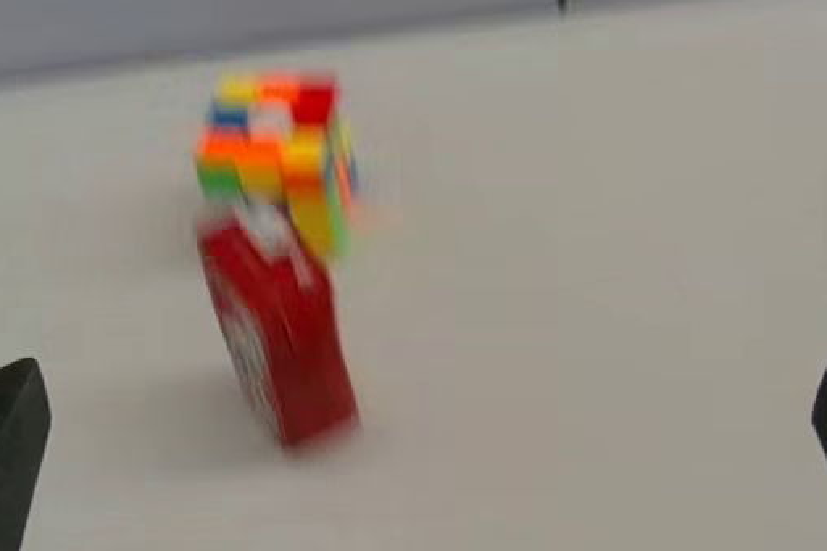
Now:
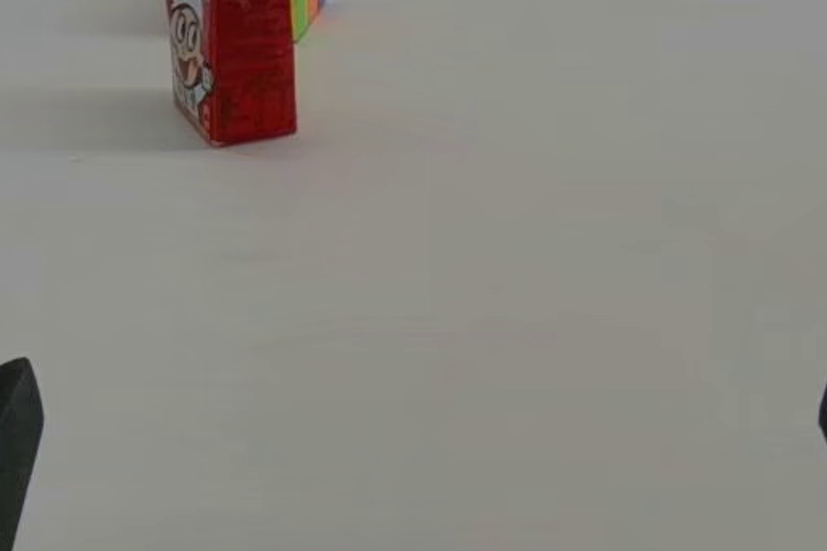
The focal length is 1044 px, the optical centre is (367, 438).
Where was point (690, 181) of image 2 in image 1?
[736, 441]
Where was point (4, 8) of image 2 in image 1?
[49, 237]
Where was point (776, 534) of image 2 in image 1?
out of view
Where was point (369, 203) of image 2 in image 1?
[438, 524]
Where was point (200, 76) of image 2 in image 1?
[264, 406]
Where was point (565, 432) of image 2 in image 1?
out of view
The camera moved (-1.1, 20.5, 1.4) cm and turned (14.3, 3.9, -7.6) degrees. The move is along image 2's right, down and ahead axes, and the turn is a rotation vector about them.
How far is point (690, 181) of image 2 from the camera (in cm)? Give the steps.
Match in image 1: (736, 441)
Lens distortion: small
With the camera's turn undone = (736, 441) rotated by (-14.3, -3.9, 7.6) degrees = (649, 749)
Shift in y = 749 - 181 = 568 px
Pixels from centre = 749 - 438 = 311 px
Depth = (focal length * move down - pixels from centre * move ahead) / shift = (1044 * 20.5 - 311 * 1.4) / 568 = (21402 - 435.4) / 568 = 20966.6 / 568 = 36.9 cm
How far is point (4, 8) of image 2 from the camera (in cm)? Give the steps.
Match in image 1: (49, 237)
Lens distortion: small
With the camera's turn undone = (49, 237) rotated by (-14.3, -3.9, 7.6) degrees = (-10, 453)
Shift in y = 453 - 8 = 445 px
Pixels from centre = 453 - 438 = 15 px
Depth = (focal length * move down - pixels from centre * move ahead) / shift = (1044 * 20.5 - 15 * 1.4) / 445 = (21402 - 21) / 445 = 21381 / 445 = 48.0 cm
